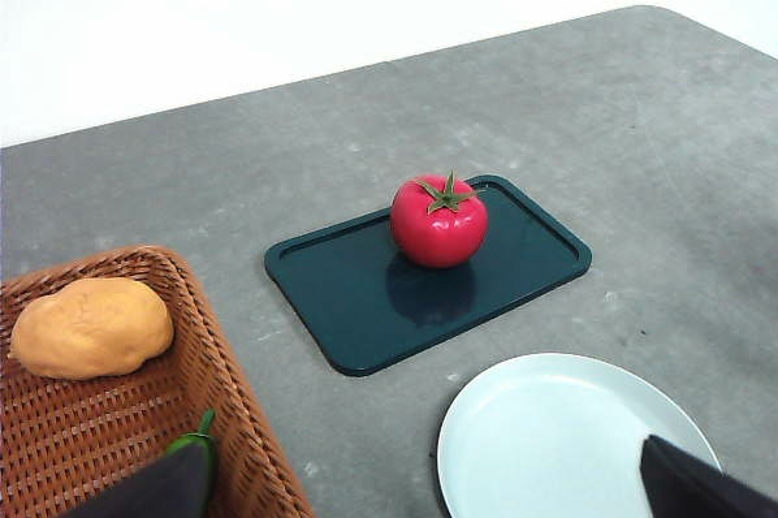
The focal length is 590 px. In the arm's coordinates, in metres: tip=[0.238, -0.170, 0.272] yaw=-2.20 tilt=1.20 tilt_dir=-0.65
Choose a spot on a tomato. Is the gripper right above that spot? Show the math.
Tomato: pixel (439, 220)
Where the gripper would land: below the image
Gap right in the image: about 0.018 m
Gap up in the image: about 0.336 m
Image right, in the arm's axes = (cos(yaw), sin(yaw)) = (cos(-2.20), sin(-2.20)) = (-0.589, -0.808)
Image up, in the arm's axes = (-sin(yaw), cos(yaw)) = (0.808, -0.589)
Move = gap right * image right + gap up * image up = 0.018 * (-0.589, -0.808) + 0.336 * (0.808, -0.589) = (0.261, -0.212) m
Target = tip + move = (0.238, -0.170) + (0.261, -0.212) = (0.499, -0.382) m
Length of the move = sqrt(0.261^2 + (-0.212)^2) = 0.336 m
Lined up (within 0.02 m)? 0.336 >= 0.02, so no
